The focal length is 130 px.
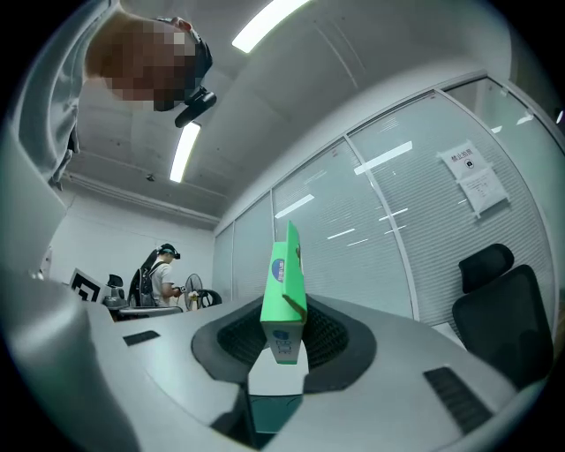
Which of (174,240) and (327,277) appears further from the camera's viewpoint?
(174,240)

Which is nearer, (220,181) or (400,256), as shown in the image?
(400,256)

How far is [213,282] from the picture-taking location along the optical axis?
2.83 metres

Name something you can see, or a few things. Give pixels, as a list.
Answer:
- carton (283, 297)

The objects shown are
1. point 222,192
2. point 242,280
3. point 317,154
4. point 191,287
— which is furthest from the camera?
point 222,192

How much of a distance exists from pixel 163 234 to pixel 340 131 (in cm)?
401.0

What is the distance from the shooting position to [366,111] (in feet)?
3.46

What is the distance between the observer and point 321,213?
1212mm

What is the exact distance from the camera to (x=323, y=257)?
1.09 metres

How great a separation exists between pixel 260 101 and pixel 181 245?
3.52 metres

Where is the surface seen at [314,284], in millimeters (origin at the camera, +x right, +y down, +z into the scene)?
(266, 510, 1078)

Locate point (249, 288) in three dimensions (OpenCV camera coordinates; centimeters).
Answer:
(-48.0, 87.7, 173.0)

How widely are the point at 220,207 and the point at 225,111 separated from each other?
245.1cm

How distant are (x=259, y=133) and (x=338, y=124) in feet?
5.50

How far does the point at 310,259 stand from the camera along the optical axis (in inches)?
46.32

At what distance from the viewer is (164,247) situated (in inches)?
50.32

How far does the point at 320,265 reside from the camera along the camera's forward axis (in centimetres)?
108.5

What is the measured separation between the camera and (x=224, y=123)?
2032 millimetres
